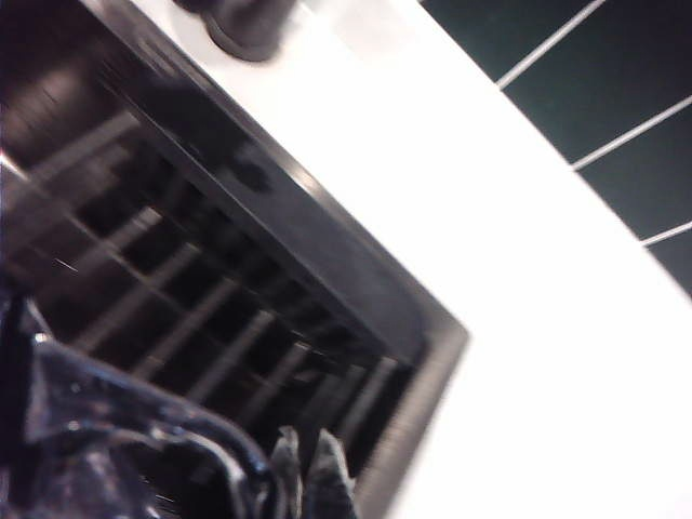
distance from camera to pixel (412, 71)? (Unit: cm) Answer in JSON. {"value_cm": 33.5}
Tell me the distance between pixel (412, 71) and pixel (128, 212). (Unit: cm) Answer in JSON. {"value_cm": 20.4}
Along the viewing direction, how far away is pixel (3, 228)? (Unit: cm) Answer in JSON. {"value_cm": 21.9}
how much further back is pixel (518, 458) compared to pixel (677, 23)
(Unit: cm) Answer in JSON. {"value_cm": 4.4}
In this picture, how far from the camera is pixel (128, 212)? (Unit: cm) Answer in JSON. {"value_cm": 28.3}
